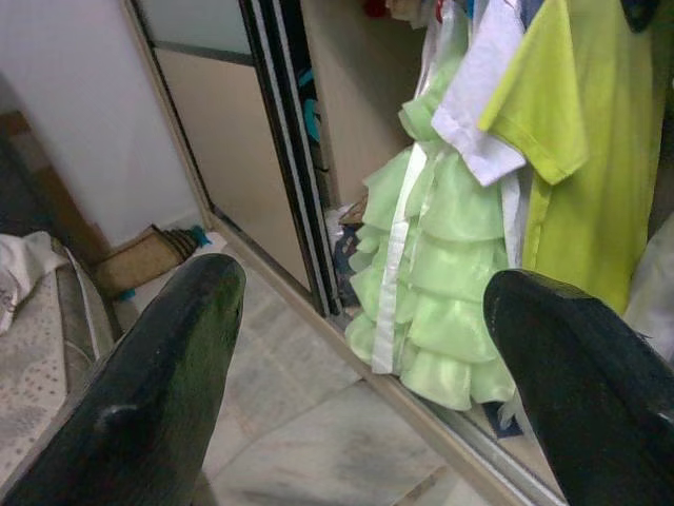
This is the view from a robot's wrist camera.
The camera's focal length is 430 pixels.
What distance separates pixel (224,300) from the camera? 3.4 inches
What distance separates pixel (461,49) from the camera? 20.4 inches
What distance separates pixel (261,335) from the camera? 44.9 inches
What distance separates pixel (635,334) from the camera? 2.6 inches
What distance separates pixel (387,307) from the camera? 27.1 inches
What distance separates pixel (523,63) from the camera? 16.3 inches
